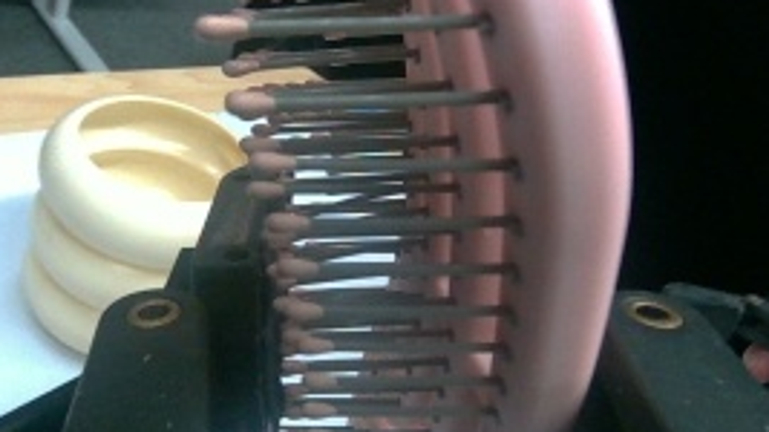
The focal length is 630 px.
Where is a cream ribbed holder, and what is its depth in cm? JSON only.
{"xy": [139, 156], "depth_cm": 30.9}
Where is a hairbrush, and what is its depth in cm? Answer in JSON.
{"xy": [407, 401], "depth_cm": 7.9}
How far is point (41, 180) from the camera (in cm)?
25.9
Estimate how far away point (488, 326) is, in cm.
6.9
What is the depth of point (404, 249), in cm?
7.6
